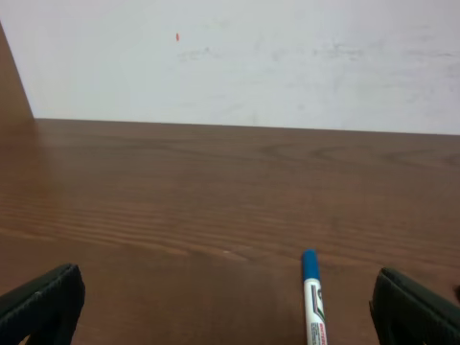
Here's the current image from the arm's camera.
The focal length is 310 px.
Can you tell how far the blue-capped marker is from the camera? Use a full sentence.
The blue-capped marker has a depth from the camera of 9.8 in.
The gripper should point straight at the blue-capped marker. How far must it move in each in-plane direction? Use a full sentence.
In its own frame, the gripper should go toward the blue-capped marker by 2.9 in right and 5.4 in down.
